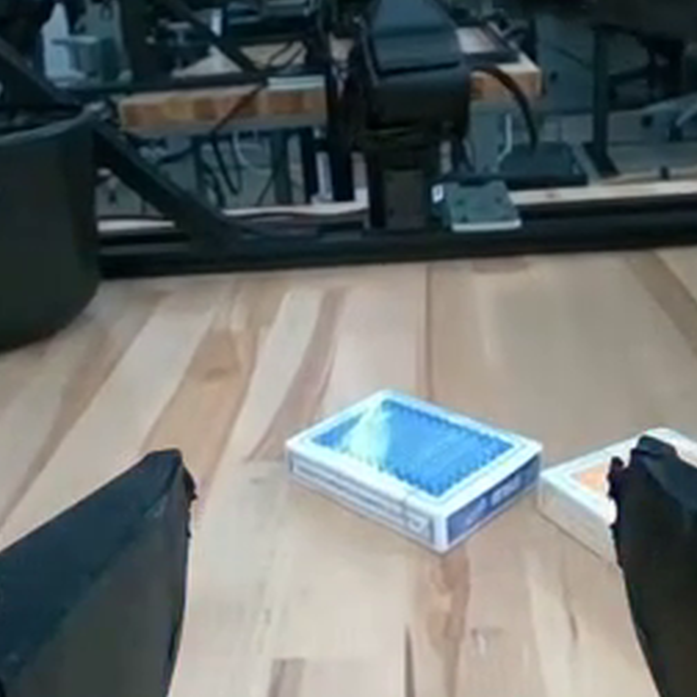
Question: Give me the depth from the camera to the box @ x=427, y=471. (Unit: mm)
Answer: around 368 mm

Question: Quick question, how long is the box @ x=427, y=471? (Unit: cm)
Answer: around 9.5 cm

